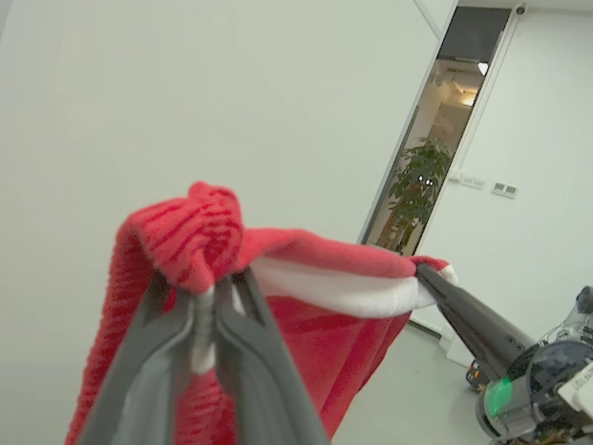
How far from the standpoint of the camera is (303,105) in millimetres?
867

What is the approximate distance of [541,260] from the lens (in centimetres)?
341.9

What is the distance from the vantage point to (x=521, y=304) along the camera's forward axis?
11.300ft

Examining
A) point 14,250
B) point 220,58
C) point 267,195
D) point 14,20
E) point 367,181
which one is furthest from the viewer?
point 367,181

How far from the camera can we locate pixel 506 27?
367.0cm

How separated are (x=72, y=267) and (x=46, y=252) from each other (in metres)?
0.047

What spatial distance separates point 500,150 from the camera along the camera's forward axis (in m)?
3.599

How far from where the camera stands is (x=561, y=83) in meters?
3.481

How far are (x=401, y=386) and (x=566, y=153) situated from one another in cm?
197.0

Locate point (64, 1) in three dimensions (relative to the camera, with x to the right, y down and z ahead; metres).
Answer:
(-0.235, -0.230, 0.444)

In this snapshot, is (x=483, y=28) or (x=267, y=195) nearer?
(x=267, y=195)

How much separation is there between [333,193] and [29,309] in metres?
0.701

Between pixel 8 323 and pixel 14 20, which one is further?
pixel 8 323

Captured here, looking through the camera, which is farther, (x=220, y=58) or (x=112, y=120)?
(x=220, y=58)

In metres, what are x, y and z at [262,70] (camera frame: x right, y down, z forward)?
(-0.054, -0.238, 0.740)

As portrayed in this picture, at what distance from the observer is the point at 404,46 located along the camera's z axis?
3.622 ft

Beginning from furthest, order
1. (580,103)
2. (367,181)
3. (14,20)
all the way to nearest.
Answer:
(580,103) > (367,181) > (14,20)

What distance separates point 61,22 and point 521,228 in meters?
3.496

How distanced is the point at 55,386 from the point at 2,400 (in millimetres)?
78

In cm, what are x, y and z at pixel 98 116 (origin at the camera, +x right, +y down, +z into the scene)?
(-23.1, -12.7, 52.0)

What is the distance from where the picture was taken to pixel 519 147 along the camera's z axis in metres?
3.547

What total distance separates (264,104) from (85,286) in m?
0.406

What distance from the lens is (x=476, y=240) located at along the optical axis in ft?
11.861
